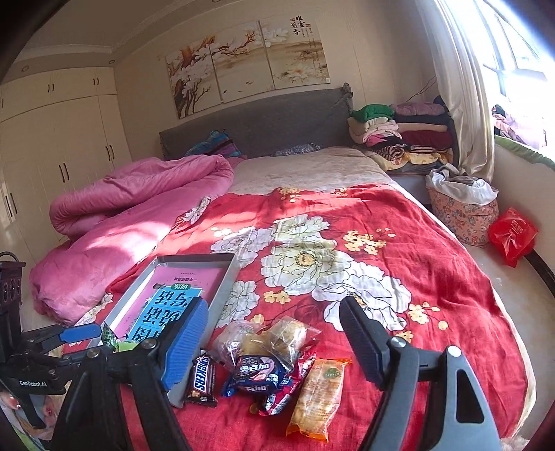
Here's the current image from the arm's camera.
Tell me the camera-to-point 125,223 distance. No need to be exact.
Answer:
~60 cm
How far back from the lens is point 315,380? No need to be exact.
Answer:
~18 cm
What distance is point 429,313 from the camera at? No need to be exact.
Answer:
~23 cm
